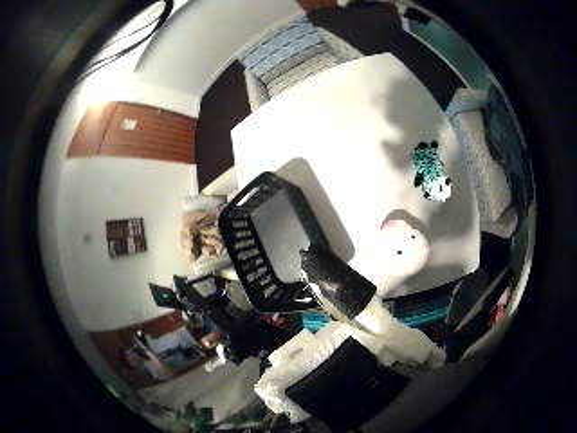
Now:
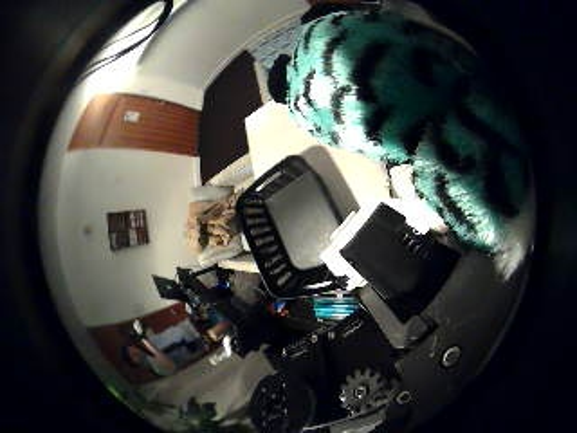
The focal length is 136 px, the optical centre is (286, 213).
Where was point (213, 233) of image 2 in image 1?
[206, 243]
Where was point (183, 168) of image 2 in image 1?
[179, 177]
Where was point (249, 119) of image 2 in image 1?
[234, 132]
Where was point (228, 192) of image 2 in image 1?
[221, 201]
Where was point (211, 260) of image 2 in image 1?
[205, 270]
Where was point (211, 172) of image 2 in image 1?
[207, 181]
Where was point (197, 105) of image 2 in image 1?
[193, 112]
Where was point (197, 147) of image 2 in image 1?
[193, 155]
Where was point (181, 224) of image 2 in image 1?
[177, 233]
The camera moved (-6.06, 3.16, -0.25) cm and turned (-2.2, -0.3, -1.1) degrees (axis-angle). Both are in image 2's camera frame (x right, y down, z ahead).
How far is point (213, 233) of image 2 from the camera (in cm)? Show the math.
Same point in image 1: (206, 243)
Lens distortion: too large to triangulate
Depth ≈ 96.6 cm
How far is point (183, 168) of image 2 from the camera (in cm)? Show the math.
Same point in image 1: (179, 177)
Lens distortion: too large to triangulate
Depth ≈ 217.1 cm
